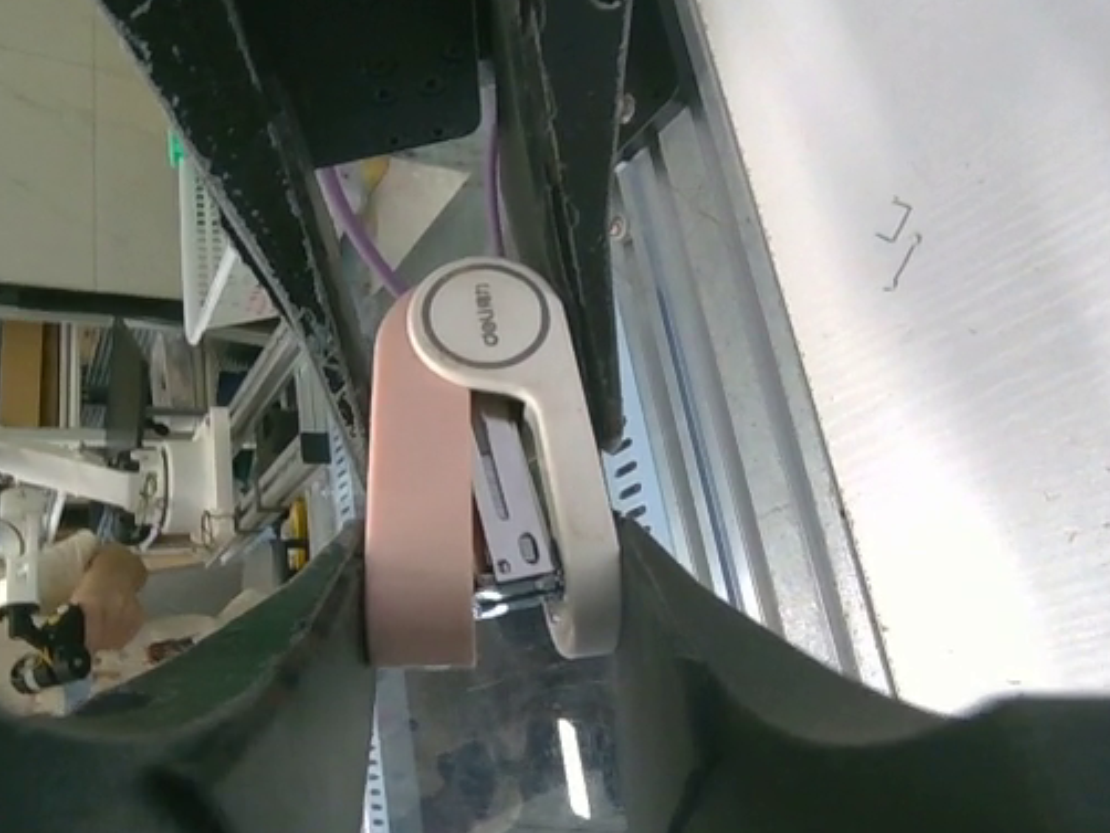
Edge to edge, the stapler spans 0.034 m.
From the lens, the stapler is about 0.129 m away.
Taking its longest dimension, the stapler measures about 0.058 m.
